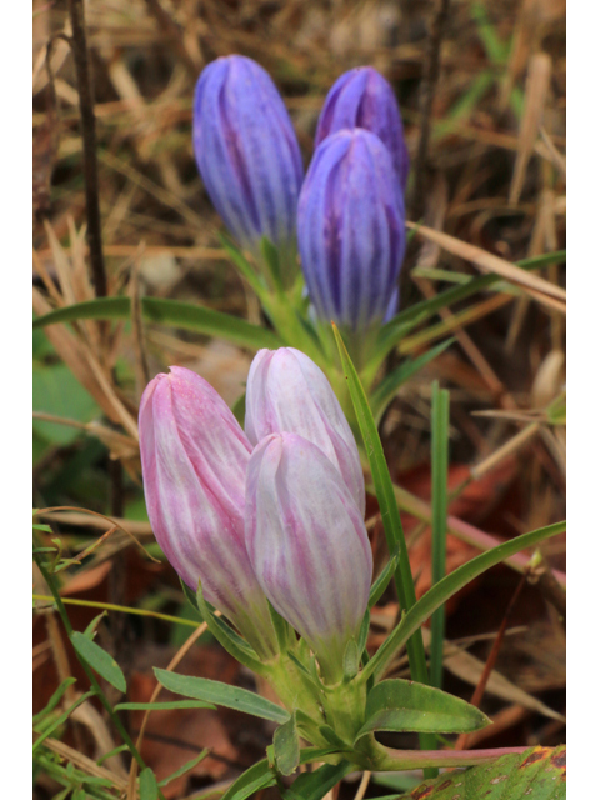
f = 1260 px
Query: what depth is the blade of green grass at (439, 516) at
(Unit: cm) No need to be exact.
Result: 20 centimeters, roughly.
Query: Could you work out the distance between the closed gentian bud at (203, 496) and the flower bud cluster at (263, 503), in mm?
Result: 9 millimeters
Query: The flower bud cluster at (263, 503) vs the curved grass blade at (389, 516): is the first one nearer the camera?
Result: yes
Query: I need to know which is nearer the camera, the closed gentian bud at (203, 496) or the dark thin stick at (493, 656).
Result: The closed gentian bud is the nearer one.
